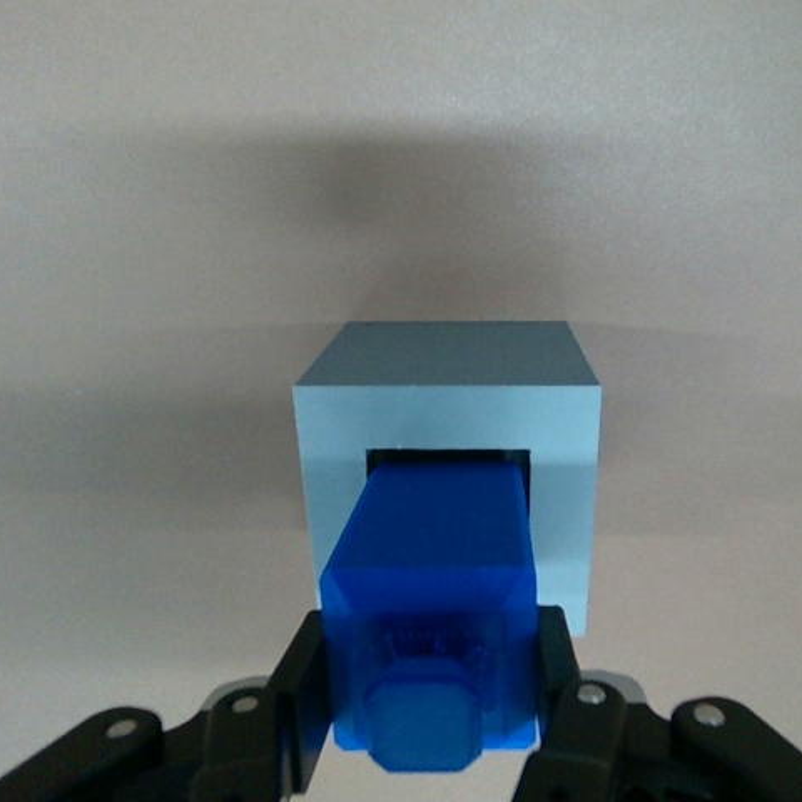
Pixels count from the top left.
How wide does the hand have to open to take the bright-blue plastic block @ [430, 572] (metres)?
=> Looks like 0.045 metres.
